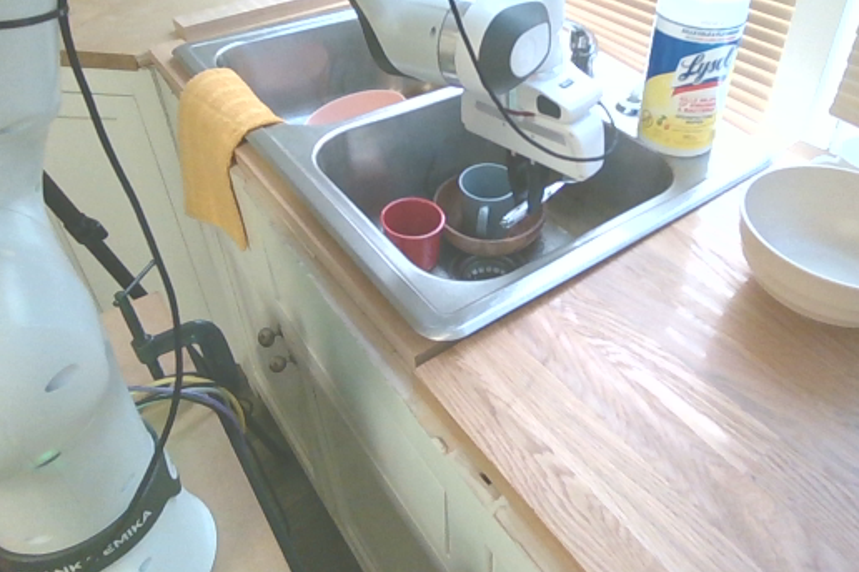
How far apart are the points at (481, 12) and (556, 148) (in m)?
0.204
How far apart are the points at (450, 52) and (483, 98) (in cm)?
18.8
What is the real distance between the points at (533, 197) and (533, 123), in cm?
11.2
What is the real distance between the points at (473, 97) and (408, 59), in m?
0.174
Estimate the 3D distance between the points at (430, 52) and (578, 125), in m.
0.184
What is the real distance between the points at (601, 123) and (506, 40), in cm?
18.0
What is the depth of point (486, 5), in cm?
60.3
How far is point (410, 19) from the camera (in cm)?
63.4
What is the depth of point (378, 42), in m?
0.657
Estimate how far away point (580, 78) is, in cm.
72.2
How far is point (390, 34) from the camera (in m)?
0.645
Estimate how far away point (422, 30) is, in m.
0.626
